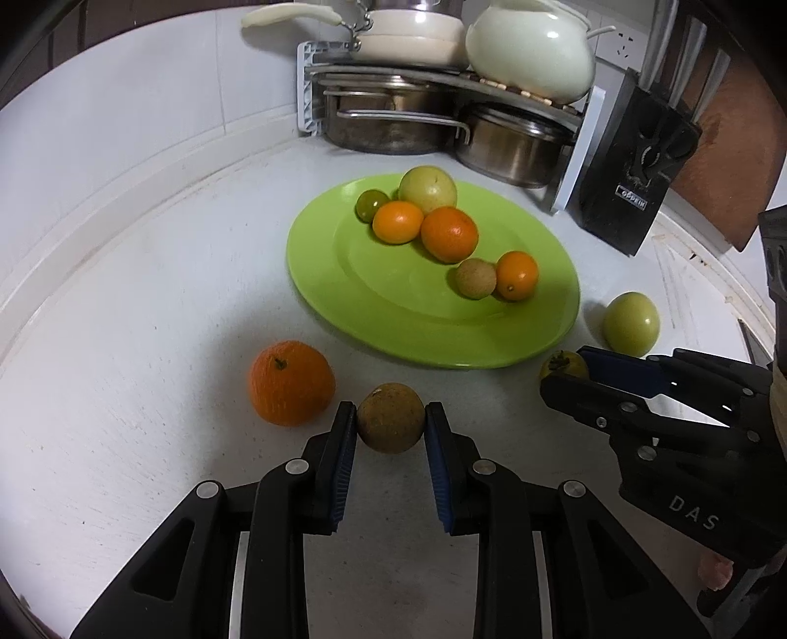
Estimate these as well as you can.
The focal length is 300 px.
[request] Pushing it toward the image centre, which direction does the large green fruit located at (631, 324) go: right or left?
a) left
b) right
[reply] a
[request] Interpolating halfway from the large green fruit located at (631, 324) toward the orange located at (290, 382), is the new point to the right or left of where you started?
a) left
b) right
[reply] a
